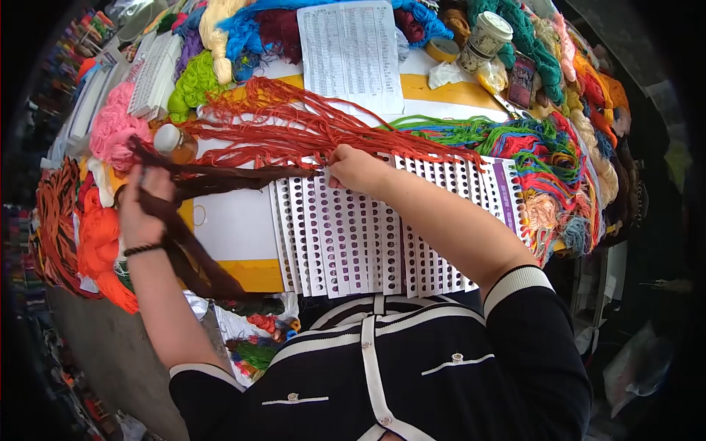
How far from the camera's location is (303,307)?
1.651ft

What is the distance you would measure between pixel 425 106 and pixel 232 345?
4.415ft

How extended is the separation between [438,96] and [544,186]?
0.317 meters

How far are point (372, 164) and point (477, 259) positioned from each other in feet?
0.600

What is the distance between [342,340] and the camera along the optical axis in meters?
0.264

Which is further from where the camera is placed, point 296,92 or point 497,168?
point 296,92

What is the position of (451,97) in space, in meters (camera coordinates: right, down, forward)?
(0.238, -0.291, 0.438)

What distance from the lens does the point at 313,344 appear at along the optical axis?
0.268 metres

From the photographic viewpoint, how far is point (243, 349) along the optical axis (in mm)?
965

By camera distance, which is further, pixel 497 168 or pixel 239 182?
pixel 239 182

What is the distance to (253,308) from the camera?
914 millimetres

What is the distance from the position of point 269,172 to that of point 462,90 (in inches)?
18.88

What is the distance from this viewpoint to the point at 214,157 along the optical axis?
0.419 m

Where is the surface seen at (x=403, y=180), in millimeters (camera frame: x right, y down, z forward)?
(68, -53, 281)

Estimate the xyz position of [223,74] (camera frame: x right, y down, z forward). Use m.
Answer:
(-0.297, -0.348, 0.393)

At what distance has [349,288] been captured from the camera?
0.373 meters

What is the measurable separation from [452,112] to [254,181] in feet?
1.471

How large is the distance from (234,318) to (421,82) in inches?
49.46

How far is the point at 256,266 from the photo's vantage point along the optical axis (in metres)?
0.407

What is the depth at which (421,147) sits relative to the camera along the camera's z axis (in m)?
0.394
